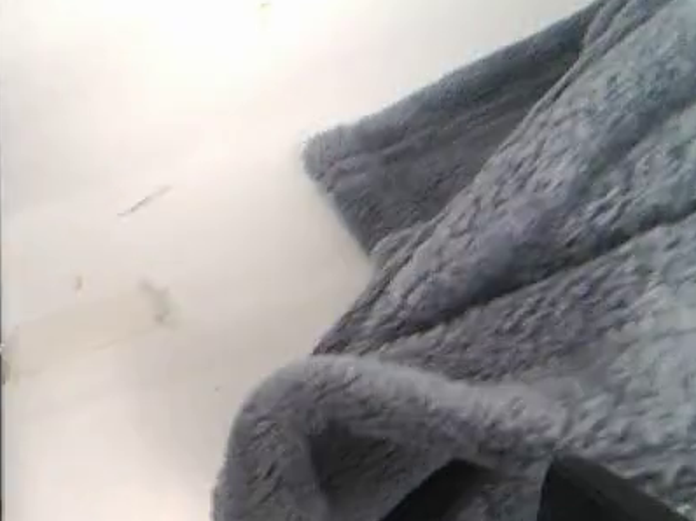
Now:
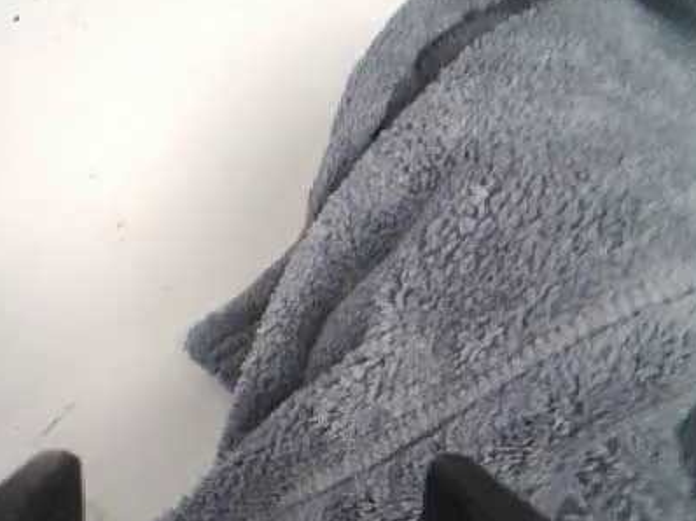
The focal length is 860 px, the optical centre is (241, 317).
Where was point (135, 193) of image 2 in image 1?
out of view
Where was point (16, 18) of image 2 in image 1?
out of view
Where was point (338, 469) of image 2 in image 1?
moved
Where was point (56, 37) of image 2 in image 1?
out of view
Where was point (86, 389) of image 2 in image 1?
[186, 174]
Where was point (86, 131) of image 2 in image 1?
out of view
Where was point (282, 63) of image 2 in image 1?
out of view
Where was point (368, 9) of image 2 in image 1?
out of view
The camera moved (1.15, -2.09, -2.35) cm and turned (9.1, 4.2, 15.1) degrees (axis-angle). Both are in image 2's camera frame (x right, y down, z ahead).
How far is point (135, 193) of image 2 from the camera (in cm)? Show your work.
In image 1: out of view, so can't triangulate
Depth ≈ 36.9 cm
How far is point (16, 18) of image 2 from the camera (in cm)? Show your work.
In image 1: out of view, so can't triangulate
Depth ≈ 44.7 cm
